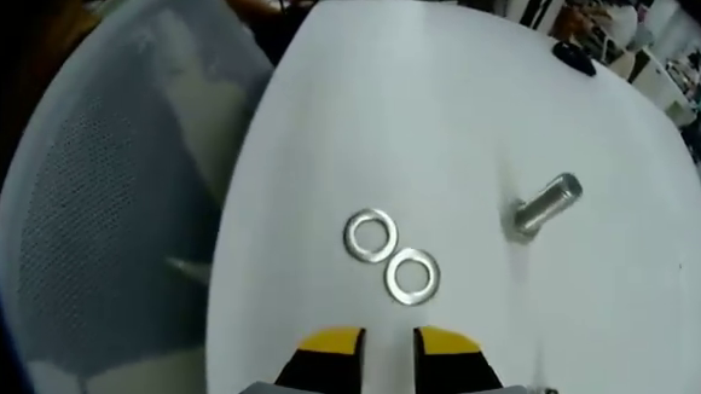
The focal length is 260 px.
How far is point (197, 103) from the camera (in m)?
0.160
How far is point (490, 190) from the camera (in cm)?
18.5
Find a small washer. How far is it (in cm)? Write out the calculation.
Pixel: (422, 258)
Opposite edges: (393, 257), (432, 296)
Size in the image = √((432 − 393)² + (296 − 257)²) = 55 px
Real size ≈ 3.5 cm
Distance from the camera = focal length × real size ÷ size in the image = 260 × 3.5 ÷ 55 = 16.5 cm
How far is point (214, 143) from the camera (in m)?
0.184
